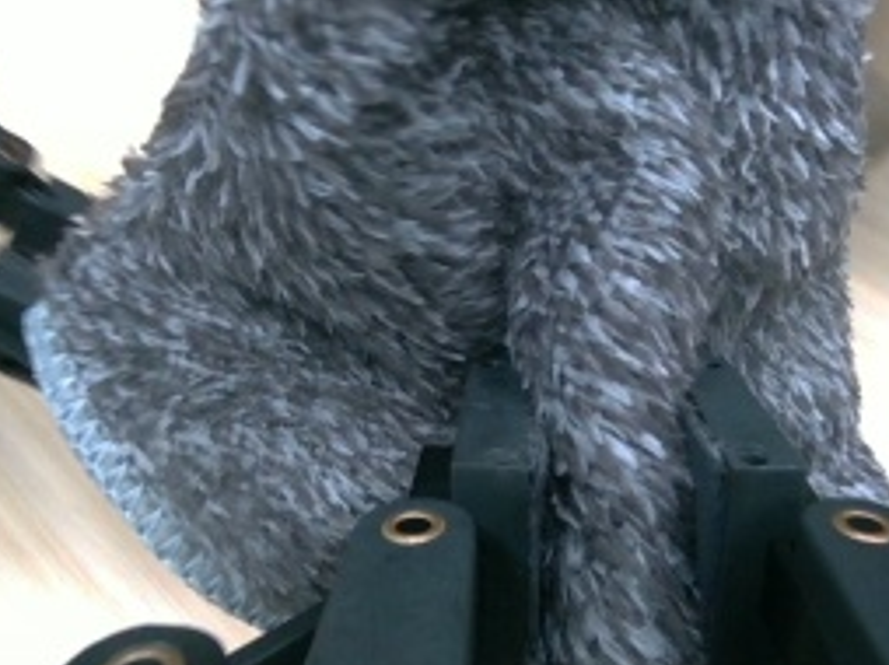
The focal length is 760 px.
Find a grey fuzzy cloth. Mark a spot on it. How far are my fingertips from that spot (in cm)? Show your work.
Where the fingertips would meet: at (587, 400), depth ≈ 11.2 cm
Grey fuzzy cloth: at (509, 138), depth ≈ 9.2 cm
Ahead = object depth - fingertip depth = 9.2 - 11.2 = -2.0 cm
Right of the fingertips ≈ -1.1 cm
Down from the fingertips ≈ -3.3 cm
Distance = √(ahead² + right² + down²) = √((-2.0)² + (-1.1)² + (-3.3)²) = 4.0 cm
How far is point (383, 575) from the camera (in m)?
0.064
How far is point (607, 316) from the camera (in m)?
0.085
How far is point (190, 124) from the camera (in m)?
0.090
